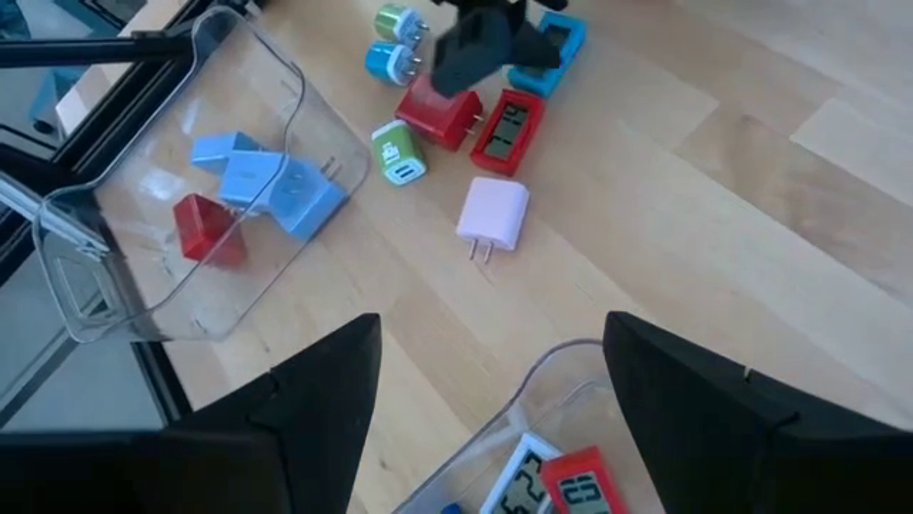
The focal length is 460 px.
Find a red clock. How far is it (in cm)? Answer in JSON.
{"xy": [575, 476], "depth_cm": 25.4}
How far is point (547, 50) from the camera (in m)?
0.33
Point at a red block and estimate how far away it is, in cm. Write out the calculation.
Location: (438, 116)
Edges: (408, 90), (470, 127)
Size in the image = √((470 - 408)² + (127 - 90)²) = 72 px
Physical size ≈ 6.1 cm
Distance from the camera = focal length × physical size / size in the image = 460 × 6.1 / 72 = 39.0 cm
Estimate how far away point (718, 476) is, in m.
0.07
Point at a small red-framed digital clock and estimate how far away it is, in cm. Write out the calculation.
Location: (505, 137)
Edges: (490, 168), (527, 93)
Size in the image = √((527 - 490)² + (168 - 93)²) = 84 px
Physical size ≈ 6.6 cm
Distance from the camera = focal length × physical size / size in the image = 460 × 6.6 / 84 = 36.1 cm
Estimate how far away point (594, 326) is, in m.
0.31
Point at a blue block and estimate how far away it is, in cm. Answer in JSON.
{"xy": [214, 147], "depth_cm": 42.1}
